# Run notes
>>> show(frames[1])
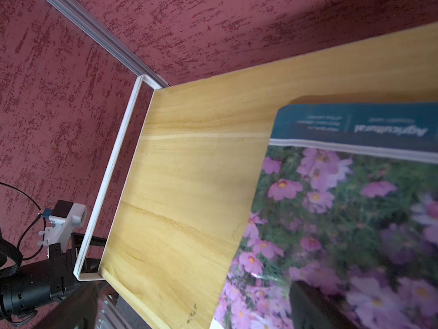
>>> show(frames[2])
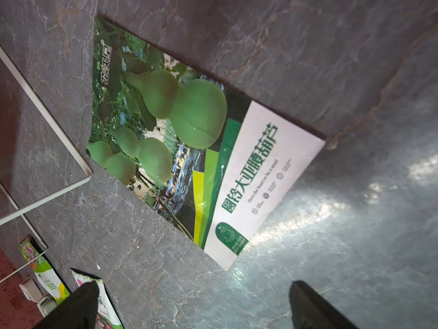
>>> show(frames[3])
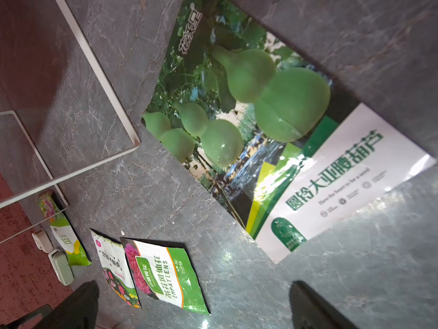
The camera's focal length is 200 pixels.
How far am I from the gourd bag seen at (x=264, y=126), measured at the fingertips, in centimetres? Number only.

11.1

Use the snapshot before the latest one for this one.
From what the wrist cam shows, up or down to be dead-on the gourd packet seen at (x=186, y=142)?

up

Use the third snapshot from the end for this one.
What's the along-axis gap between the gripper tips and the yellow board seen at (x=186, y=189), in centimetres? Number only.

8.2

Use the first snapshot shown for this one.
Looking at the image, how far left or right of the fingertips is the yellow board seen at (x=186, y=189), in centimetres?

0.5 to the left

